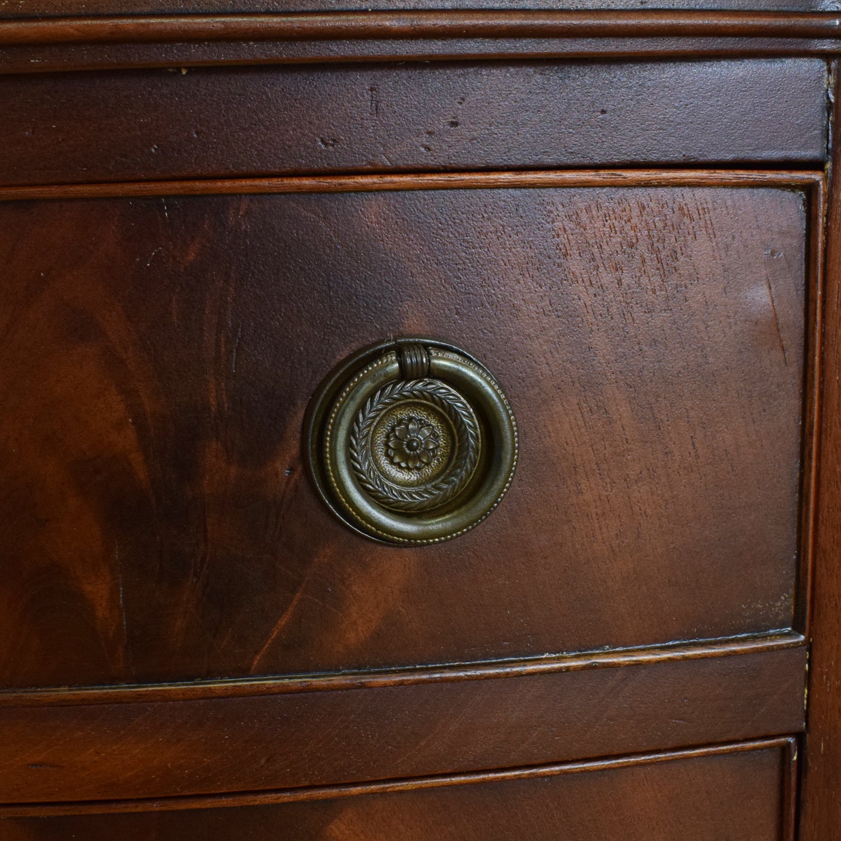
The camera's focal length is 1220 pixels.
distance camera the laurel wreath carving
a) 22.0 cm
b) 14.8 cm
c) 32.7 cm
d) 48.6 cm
c
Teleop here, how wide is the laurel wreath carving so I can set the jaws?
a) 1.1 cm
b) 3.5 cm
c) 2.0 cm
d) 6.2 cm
b
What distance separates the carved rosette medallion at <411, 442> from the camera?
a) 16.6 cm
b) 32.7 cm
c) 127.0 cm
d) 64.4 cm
b
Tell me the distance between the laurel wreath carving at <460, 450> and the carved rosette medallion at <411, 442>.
1.3 cm
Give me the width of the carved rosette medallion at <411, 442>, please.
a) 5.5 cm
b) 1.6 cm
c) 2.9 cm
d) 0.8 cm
a
